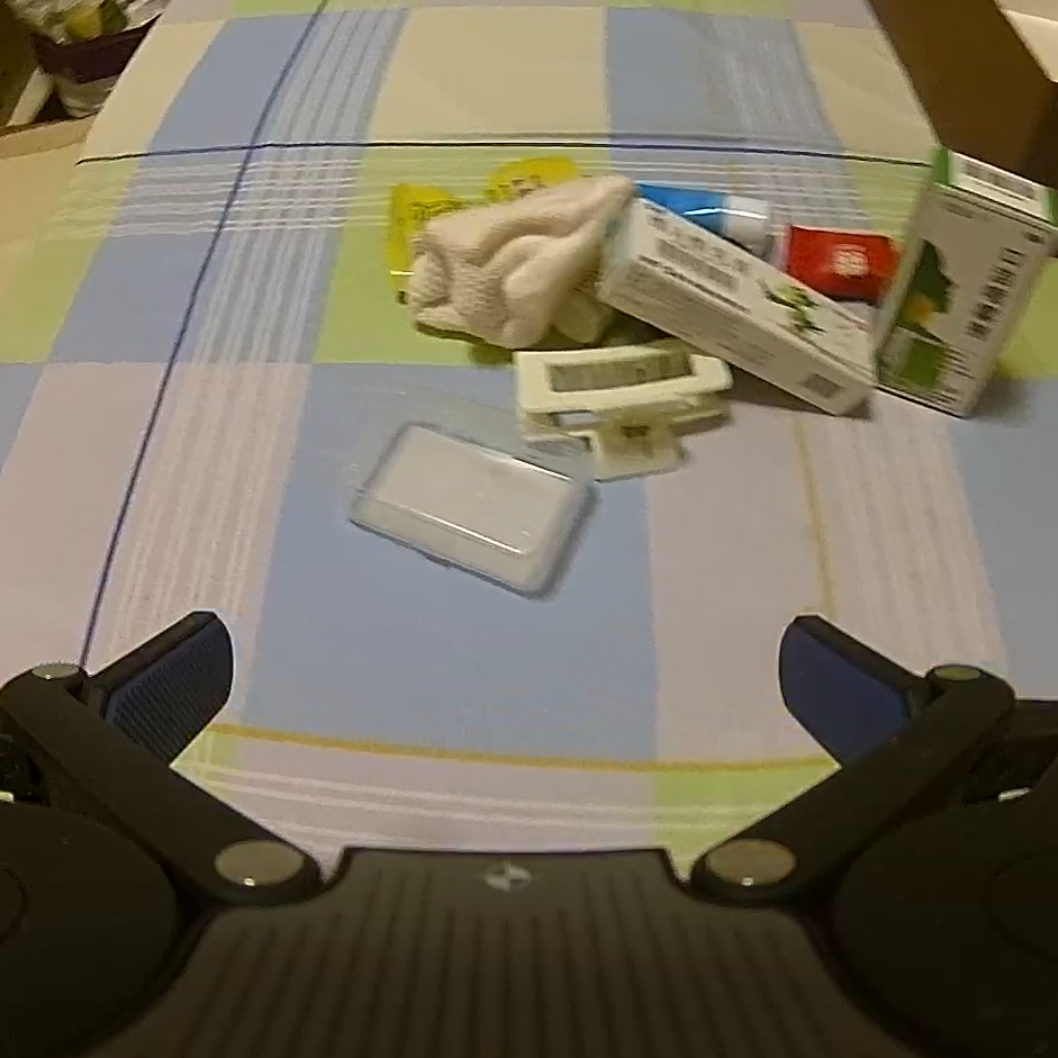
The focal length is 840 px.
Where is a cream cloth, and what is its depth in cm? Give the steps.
Pixel: (518, 253)
Edge pixels: (507, 200), (543, 338)
Span in the image = √((543 - 507)² + (338 - 200)²) = 143 px
Actual span ≈ 6.0 cm
Depth = focal length · actual span / span in the image = 840 · 6.0 / 143 = 35.2 cm
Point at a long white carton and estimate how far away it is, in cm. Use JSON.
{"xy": [738, 309], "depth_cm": 32.3}
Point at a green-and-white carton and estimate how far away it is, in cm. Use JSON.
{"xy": [968, 281], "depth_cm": 29.9}
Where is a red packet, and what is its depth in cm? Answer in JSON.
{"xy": [839, 259], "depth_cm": 39.1}
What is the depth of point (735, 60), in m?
0.531
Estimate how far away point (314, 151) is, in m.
0.478
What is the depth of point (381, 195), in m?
0.453
